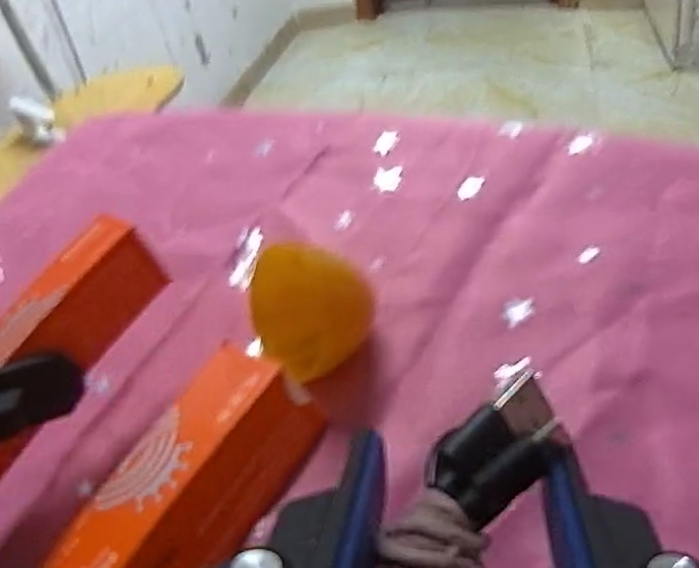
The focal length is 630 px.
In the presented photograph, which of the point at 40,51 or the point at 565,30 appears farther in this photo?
the point at 565,30

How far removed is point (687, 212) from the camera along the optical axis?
21.0 centimetres

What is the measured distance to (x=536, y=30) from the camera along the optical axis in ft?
6.96

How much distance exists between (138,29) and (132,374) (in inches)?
63.75

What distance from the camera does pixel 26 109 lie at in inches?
37.59

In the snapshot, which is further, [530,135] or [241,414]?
[530,135]

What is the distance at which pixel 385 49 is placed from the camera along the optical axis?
222.7 centimetres

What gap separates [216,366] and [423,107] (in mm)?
1778

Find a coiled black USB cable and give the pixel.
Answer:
[486,466]

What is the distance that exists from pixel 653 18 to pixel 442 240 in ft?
7.28

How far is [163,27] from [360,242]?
1.71 meters

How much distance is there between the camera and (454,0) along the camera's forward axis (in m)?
2.42

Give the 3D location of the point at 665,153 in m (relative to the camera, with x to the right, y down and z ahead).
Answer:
(0.132, -0.057, 0.238)

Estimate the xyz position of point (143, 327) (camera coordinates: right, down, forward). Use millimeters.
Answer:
(-80, 16, 233)

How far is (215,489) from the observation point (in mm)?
156

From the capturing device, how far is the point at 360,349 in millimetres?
201

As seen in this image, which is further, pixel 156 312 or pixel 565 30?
pixel 565 30

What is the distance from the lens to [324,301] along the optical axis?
0.18 meters
